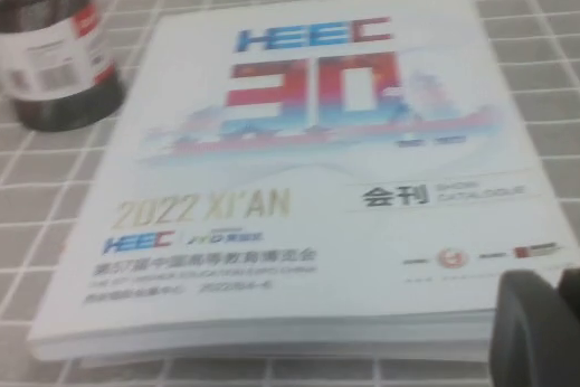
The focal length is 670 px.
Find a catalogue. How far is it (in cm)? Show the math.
Pixel: (302, 167)
Endpoints: (96, 172), (542, 169)
Size in pixels = √((542 − 96)² + (172 − 169)²) = 446 px
Actual size ≈ 21.3 cm
Depth = focal length × actual size ÷ size in pixels = 670 × 21.3 ÷ 446 = 32.0 cm
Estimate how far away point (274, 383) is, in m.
0.295
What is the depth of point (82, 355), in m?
0.266
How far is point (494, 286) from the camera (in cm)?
24.7
